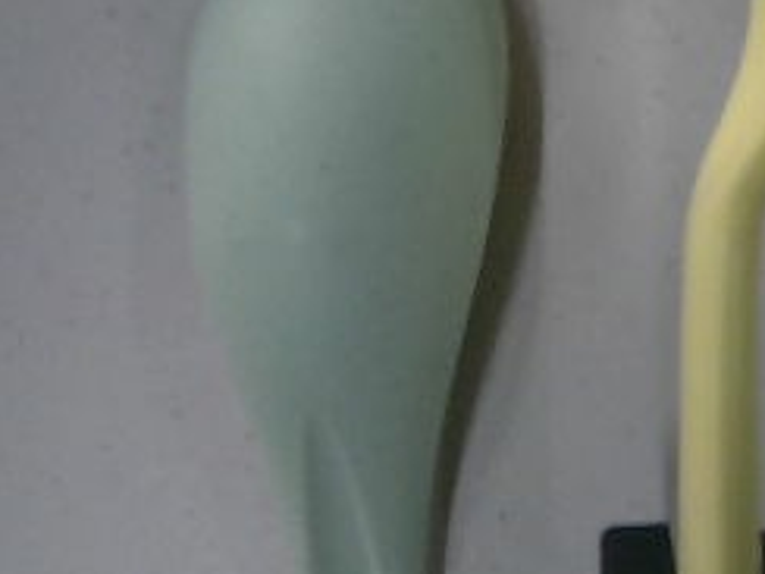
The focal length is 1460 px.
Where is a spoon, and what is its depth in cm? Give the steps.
Location: (349, 39)
Endpoints: (204, 286), (465, 318)
Apparent size = sqrt((465 - 204)^2 + (318 - 286)^2) = 263 px
Real size: about 2.7 cm
Depth = focal length * real size / apparent size = 1460 * 2.7 / 263 = 15.0 cm
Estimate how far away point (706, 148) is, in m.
0.15
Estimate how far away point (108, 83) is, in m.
0.16
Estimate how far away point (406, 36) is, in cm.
14.7
